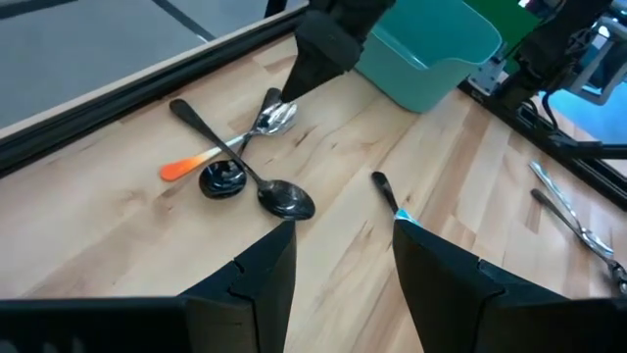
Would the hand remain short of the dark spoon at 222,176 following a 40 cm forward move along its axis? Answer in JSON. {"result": false}
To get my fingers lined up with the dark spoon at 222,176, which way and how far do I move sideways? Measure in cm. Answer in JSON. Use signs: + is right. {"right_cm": -10.4}
